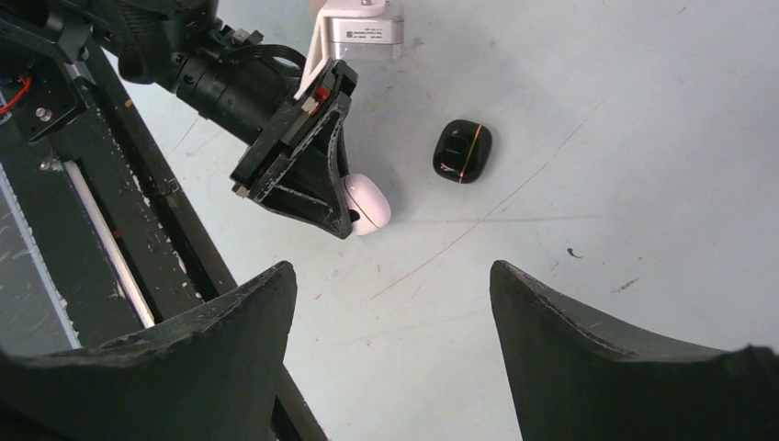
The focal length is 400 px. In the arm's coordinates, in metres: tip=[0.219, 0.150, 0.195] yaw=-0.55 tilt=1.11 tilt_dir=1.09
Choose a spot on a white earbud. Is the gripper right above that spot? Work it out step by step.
White earbud: pixel (366, 201)
Where the gripper would land: (425, 291)
Offset right in the image: about -0.042 m
Offset up in the image: about 0.069 m
Image right, in the arm's axes = (cos(yaw), sin(yaw)) = (cos(-0.55), sin(-0.55)) = (0.853, -0.523)
Image up, in the arm's axes = (-sin(yaw), cos(yaw)) = (0.523, 0.853)
Move = offset right * image right + offset up * image up = -0.042 * (0.853, -0.523) + 0.069 * (0.523, 0.853) = (0.000, 0.081) m
Target = tip + move = (0.219, 0.150) + (0.000, 0.081) = (0.219, 0.231) m
Length of the move = sqrt(0.000^2 + 0.081^2) = 0.081 m
Lined up (within 0.02 m)? 0.081 >= 0.02, so no
